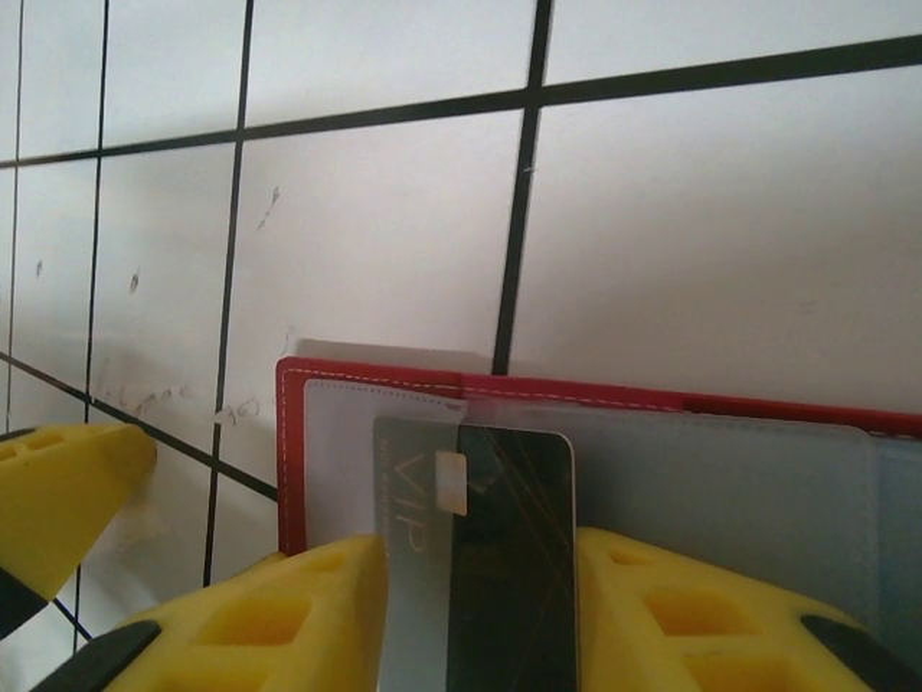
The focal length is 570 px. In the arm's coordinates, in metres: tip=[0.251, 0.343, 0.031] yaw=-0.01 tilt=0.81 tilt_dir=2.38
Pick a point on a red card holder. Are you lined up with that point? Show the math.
Red card holder: pixel (749, 462)
Going straight down, the gripper lands at: (506, 547)
Gap right in the picture ≈ 0.039 m
Gap up in the picture ≈ 0.017 m
Picture right, in the arm's axes = (cos(yaw), sin(yaw)) = (cos(-0.01), sin(-0.01)) = (1.000, -0.010)
Picture up, in the arm's axes = (-sin(yaw), cos(yaw)) = (0.010, 1.000)
Move = gap right × picture right + gap up × picture up = 0.039 × (1.000, -0.010) + 0.017 × (0.010, 1.000) = (0.039, 0.017) m
Target = tip + move = (0.251, 0.343) + (0.039, 0.017) = (0.290, 0.360) m
Length of the move = √(0.039² + 0.017²) = 0.043 m
Lined up (within 0.02 m)? 0.043 ≥ 0.02, so no
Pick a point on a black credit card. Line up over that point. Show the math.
Black credit card: pixel (512, 535)
Going straight down, the gripper lands at: (506, 547)
Gap right in the picture ≈ 0.001 m
Gap up in the picture ≈ 0.002 m
Picture right, in the arm's axes = (cos(yaw), sin(yaw)) = (cos(-0.01), sin(-0.01)) = (1.000, -0.010)
Picture up, in the arm's axes = (-sin(yaw), cos(yaw)) = (0.010, 1.000)
Move = gap right × picture right + gap up × picture up = 0.001 × (1.000, -0.010) + 0.002 × (0.010, 1.000) = (0.001, 0.002) m
Target = tip + move = (0.251, 0.343) + (0.001, 0.002) = (0.252, 0.345) m
Length of the move = √(0.001² + 0.002²) = 0.002 m
Already lined up (within 0.02 m)? 0.002 < 0.02, so yes
